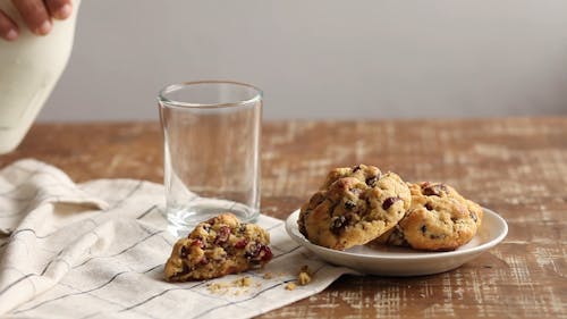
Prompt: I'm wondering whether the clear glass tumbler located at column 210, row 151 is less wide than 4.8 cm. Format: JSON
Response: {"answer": false}

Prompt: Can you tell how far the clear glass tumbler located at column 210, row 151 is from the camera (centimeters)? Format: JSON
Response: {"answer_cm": 116.8}

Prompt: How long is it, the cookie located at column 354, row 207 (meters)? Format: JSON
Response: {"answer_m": 0.080}

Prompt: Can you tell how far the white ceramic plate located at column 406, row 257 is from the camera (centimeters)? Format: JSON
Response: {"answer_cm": 99.5}

